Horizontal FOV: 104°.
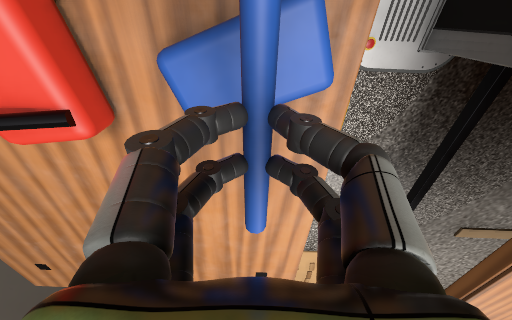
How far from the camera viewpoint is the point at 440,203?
65.39 inches

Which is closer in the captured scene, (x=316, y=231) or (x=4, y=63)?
(x=4, y=63)

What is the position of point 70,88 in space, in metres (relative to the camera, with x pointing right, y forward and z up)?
(-0.240, 0.263, 0.093)

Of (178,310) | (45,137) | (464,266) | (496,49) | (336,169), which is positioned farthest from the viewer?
(464,266)

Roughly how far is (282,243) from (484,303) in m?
0.869

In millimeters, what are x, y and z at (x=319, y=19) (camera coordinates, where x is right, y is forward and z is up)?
(71, 227, 157)

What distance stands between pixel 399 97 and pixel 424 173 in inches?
17.86

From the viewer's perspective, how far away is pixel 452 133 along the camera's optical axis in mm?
879

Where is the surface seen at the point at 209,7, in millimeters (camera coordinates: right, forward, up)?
(-60, 261, 196)

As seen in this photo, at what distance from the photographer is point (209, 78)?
264 mm

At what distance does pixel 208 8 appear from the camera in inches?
10.31

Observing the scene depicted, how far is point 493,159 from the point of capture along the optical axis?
1.401 m

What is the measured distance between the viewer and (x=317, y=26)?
23.0 centimetres

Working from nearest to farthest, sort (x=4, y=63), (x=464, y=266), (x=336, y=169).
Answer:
(x=336, y=169), (x=4, y=63), (x=464, y=266)

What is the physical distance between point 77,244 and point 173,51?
654 millimetres

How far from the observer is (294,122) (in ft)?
0.323

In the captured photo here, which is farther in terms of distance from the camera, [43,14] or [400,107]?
[400,107]

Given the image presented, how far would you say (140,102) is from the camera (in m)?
0.337

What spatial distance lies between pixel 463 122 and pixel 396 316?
1.171m

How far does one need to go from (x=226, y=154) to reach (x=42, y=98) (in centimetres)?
26.1

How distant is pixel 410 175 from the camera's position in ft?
4.913

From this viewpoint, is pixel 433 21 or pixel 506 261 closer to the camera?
pixel 506 261

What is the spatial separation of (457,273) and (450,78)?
244.8cm
